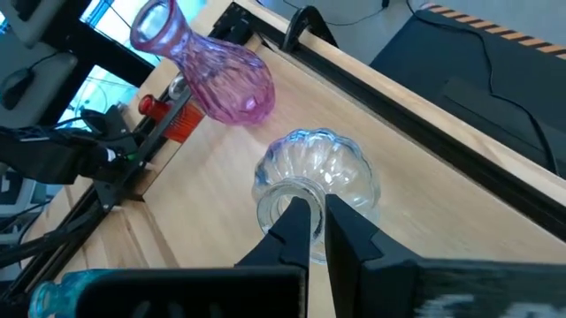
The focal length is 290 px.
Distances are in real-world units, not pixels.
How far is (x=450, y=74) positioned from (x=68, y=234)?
131.0cm

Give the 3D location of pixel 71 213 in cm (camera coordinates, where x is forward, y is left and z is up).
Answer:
(58.3, 44.7, -11.1)

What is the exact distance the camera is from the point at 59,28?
2.181 ft

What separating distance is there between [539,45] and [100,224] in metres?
1.46

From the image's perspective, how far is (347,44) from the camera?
1428 mm

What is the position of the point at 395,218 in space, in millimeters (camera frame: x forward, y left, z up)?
(177, -66, -37)

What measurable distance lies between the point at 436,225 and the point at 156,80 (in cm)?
60.6

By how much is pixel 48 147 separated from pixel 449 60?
1308mm

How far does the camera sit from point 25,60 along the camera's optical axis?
0.80m

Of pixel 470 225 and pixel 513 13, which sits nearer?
pixel 470 225

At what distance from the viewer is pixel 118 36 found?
2.556 ft

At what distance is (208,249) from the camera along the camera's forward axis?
23.6cm

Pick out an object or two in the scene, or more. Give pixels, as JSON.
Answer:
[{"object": "clear vase", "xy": [314, 172]}]

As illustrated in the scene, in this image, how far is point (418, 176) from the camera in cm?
17.8

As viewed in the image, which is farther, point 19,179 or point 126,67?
point 19,179

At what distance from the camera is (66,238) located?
533 millimetres

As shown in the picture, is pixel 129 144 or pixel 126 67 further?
pixel 126 67

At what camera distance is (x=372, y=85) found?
364 millimetres
